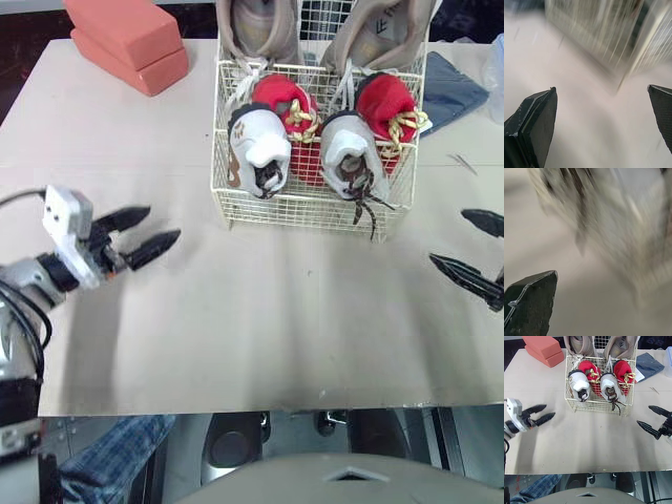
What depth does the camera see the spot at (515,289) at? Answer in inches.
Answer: 3.1 inches
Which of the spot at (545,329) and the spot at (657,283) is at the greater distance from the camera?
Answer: the spot at (657,283)
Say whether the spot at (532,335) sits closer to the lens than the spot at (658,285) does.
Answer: yes
